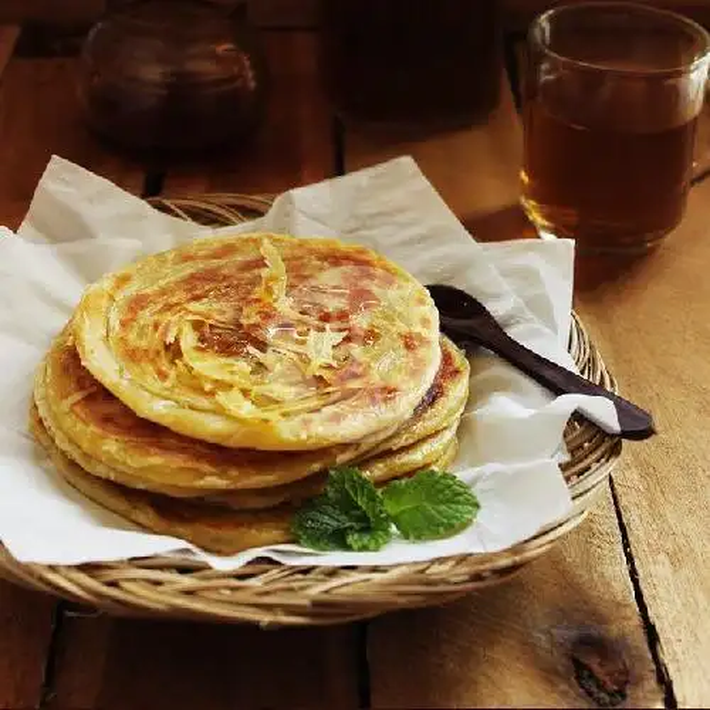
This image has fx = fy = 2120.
Query: Tell me the distance from the viewpoint to the golden flatbread at x=193, y=457.
Result: 0.823 meters
Query: What is the direct line distance between the wooden spoon at x=527, y=361 and the golden flatbread at x=193, y=457?
Result: 0.174 meters
Query: What's the distance from my viewpoint to the point at x=663, y=405?
Result: 0.979 meters
